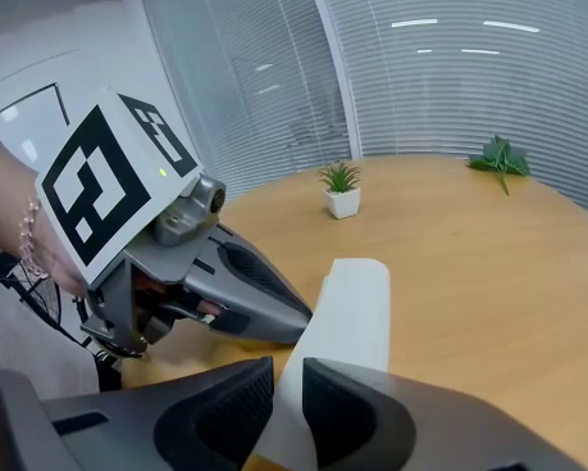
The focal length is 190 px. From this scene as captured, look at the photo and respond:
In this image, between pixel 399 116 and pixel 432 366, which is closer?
pixel 432 366

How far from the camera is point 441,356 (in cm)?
11.5

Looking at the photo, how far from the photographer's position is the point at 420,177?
463mm

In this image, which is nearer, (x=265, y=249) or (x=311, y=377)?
(x=311, y=377)

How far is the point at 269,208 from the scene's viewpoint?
1.597 feet

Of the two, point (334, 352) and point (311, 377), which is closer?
point (311, 377)

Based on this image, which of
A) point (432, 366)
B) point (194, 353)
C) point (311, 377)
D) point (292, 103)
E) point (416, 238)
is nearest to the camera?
point (311, 377)

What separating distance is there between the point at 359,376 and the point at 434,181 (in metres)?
0.515

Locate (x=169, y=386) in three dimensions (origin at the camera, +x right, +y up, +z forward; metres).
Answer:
(-0.049, -0.058, 0.053)

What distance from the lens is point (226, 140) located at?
4.063ft

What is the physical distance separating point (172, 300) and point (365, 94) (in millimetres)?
967

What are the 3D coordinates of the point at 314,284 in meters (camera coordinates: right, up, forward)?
(0.024, -0.057, 0.221)

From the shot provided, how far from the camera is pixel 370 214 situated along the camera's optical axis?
0.339 m

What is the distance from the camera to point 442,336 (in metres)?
0.128

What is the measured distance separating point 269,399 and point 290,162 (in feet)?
3.682

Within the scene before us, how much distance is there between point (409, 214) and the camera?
309 mm

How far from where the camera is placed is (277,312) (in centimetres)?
12.3

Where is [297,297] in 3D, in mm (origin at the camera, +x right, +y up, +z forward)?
(3, -51, 156)

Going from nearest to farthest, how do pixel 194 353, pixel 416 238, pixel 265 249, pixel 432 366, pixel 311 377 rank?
pixel 311 377
pixel 432 366
pixel 194 353
pixel 416 238
pixel 265 249

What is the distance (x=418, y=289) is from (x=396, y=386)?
0.500ft

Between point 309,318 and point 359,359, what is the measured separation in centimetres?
5.0

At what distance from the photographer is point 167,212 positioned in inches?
3.59

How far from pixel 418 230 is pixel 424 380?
0.218 m
